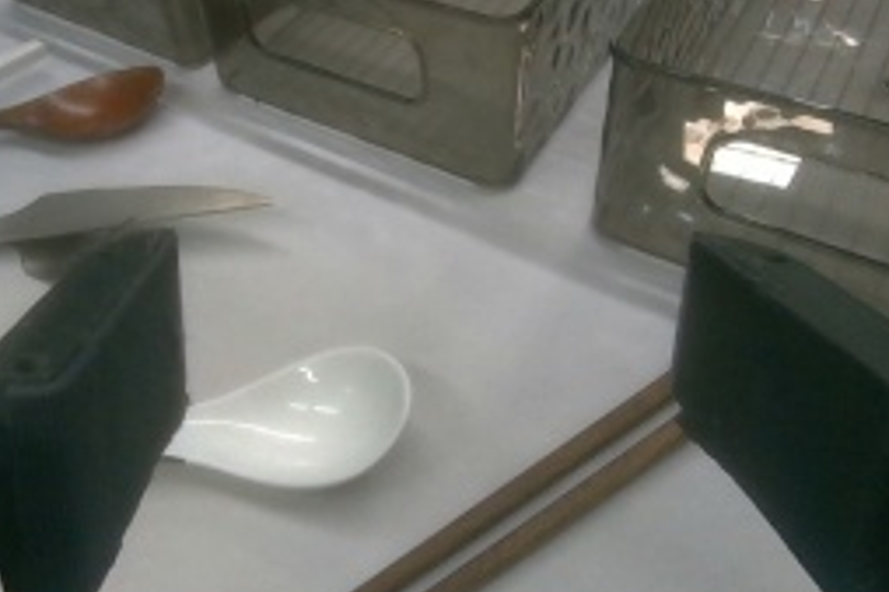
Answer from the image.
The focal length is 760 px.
I'm curious how wide the white spoon @ (302,429) is.
Answer:
Roughly 3.5 centimetres.
the depth at the white spoon @ (302,429)?
Answer:
Roughly 23.4 centimetres.
I'd like the real length of the white spoon @ (302,429), please.
Answer:
Roughly 6.4 centimetres.
